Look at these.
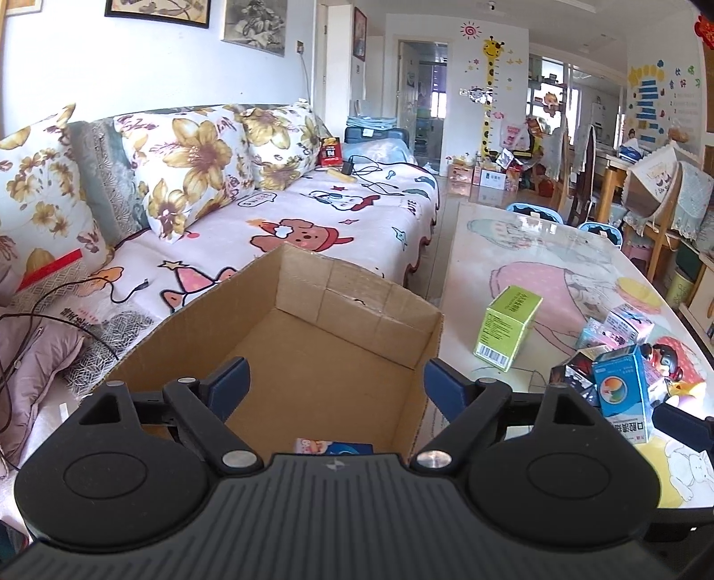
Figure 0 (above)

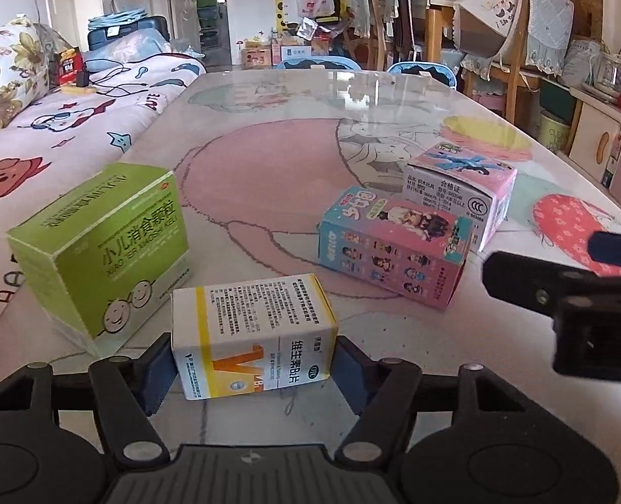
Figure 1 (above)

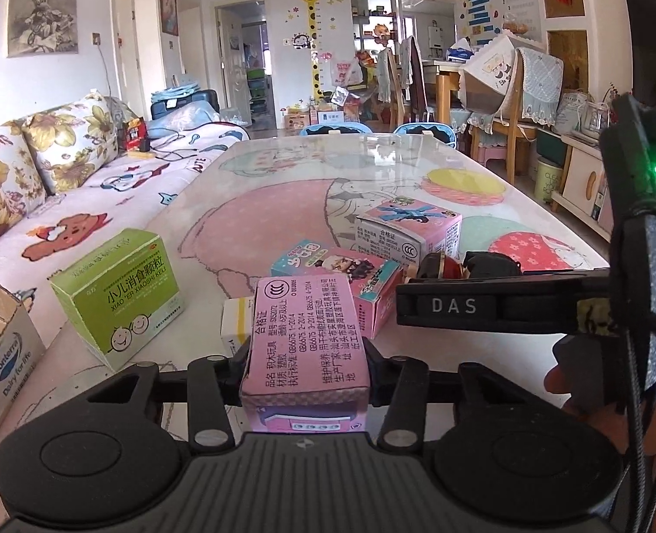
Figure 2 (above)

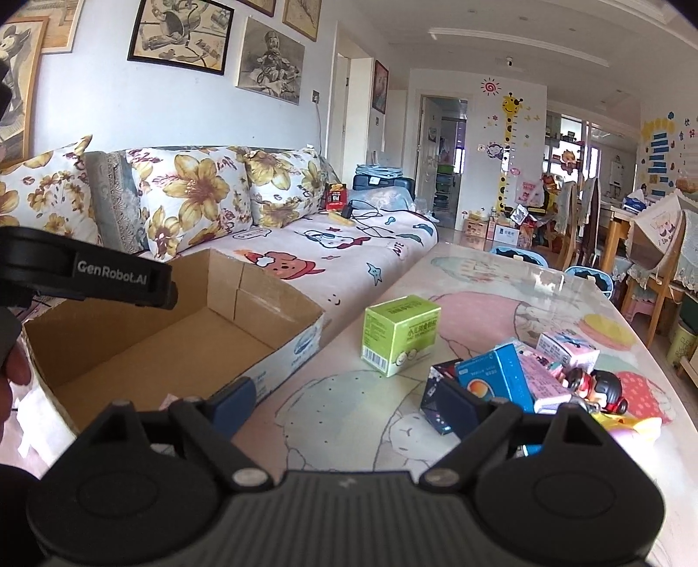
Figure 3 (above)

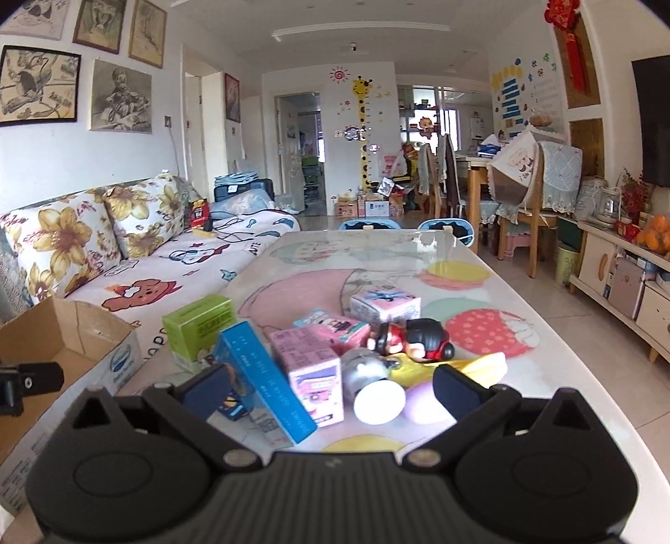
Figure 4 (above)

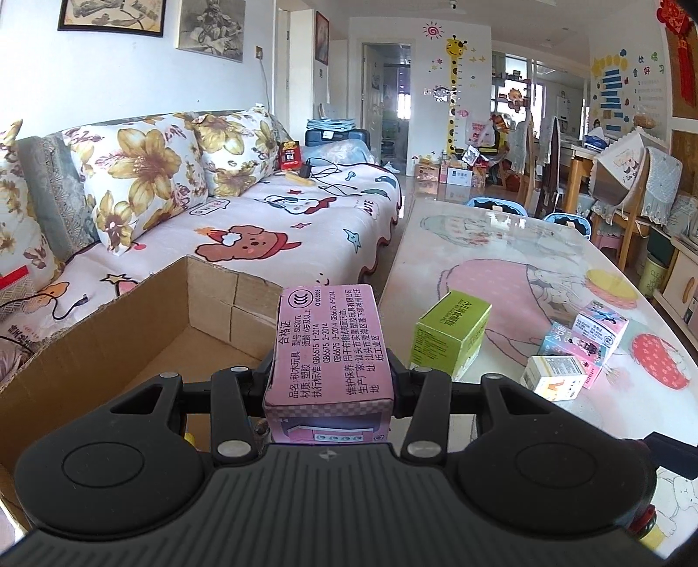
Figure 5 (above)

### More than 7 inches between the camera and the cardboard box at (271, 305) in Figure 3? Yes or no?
Yes.

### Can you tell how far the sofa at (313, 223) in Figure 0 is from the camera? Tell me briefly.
39.5 inches or so.

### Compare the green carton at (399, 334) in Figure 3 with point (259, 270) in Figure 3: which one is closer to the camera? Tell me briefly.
The green carton at (399, 334) in Figure 3, it seems.

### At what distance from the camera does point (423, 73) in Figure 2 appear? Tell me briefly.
Approximately 68.8 inches.

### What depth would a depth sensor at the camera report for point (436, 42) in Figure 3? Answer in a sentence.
It's roughly 94.3 inches from the lens.

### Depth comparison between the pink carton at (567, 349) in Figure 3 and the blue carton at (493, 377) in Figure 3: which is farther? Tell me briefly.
Probably the pink carton.

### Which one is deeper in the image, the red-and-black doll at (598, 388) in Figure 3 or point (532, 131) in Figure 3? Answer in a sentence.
I think point (532, 131) in Figure 3.

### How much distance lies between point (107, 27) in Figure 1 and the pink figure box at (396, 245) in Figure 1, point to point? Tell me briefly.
Somewhere around 71.8 inches.

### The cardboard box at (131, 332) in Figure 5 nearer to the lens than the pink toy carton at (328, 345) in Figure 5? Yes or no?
No.

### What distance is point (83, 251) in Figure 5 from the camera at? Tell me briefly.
Roughly 26.6 inches.

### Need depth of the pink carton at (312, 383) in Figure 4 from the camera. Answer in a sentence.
The pink carton at (312, 383) in Figure 4 sits about 9.0 inches away.

